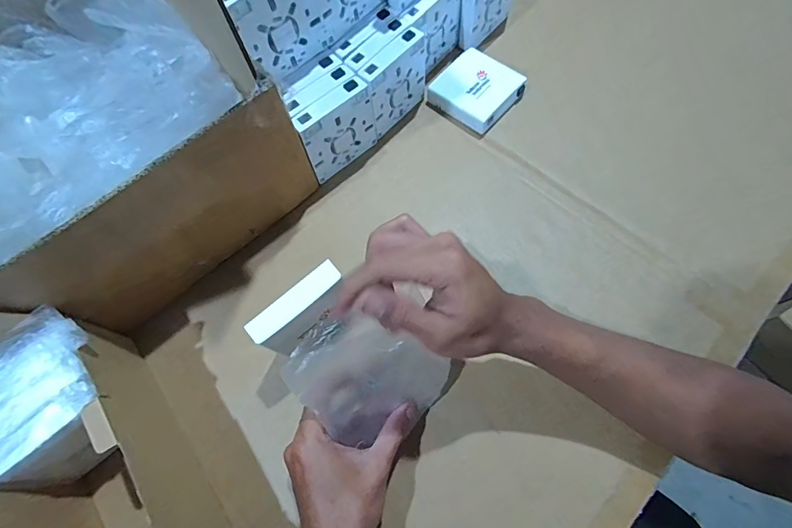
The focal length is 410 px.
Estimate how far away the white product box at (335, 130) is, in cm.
44.1
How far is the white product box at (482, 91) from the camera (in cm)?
49.5
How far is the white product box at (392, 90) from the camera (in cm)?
46.1
